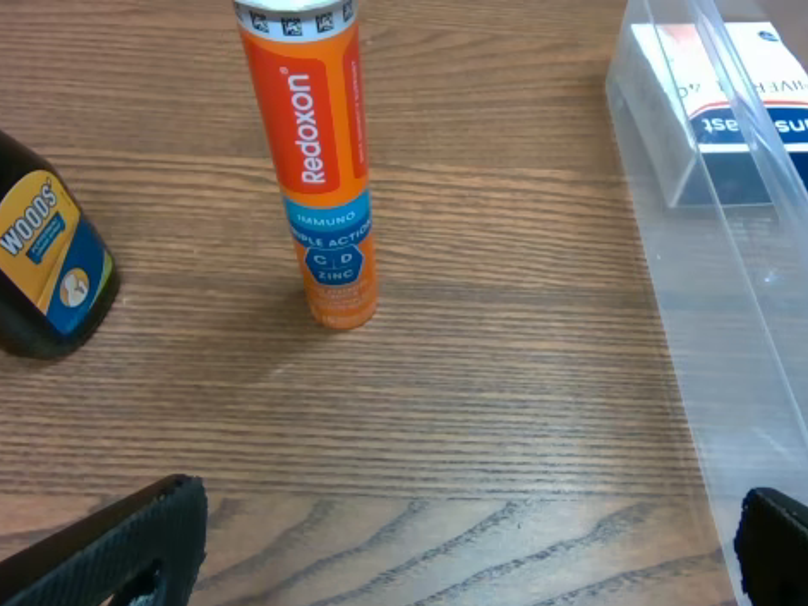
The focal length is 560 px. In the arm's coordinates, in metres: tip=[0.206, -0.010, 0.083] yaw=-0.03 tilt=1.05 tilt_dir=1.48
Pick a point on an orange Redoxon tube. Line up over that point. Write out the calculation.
Orange Redoxon tube: pixel (299, 33)
Where the gripper would land: (436, 585)
Offset right in the image ≈ -0.039 m
Offset up in the image ≈ 0.091 m
Image right, in the arm's axes = (cos(yaw), sin(yaw)) = (cos(-0.03), sin(-0.03)) = (1.000, -0.030)
Image up, in the arm's axes = (-sin(yaw), cos(yaw)) = (0.030, 1.000)
Move = offset right · image right + offset up · image up = -0.039 · (1.000, -0.030) + 0.091 · (0.030, 1.000) = (-0.036, 0.092) m
Goal = tip + move = (0.206, -0.010) + (-0.036, 0.092) = (0.170, 0.082) m
Length of the move = √((-0.036)² + 0.092²) = 0.099 m
Lined up before the move (within 0.02 m)? 0.099 ≥ 0.02, so no
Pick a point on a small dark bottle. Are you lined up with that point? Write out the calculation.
Small dark bottle: pixel (16, 263)
Where the gripper would land: (436, 585)
Offset right in the image ≈ -0.134 m
Offset up in the image ≈ 0.080 m
Image right, in the arm's axes = (cos(yaw), sin(yaw)) = (cos(-0.03), sin(-0.03)) = (1.000, -0.030)
Image up, in the arm's axes = (-sin(yaw), cos(yaw)) = (0.030, 1.000)
Move = offset right · image right + offset up · image up = -0.134 · (1.000, -0.030) + 0.080 · (0.030, 1.000) = (-0.132, 0.084) m
Goal = tip + move = (0.206, -0.010) + (-0.132, 0.084) = (0.074, 0.074) m
Length of the move = √((-0.132)² + 0.084²) = 0.156 m
Lined up (within 0.02 m)? 0.156 ≥ 0.02, so no
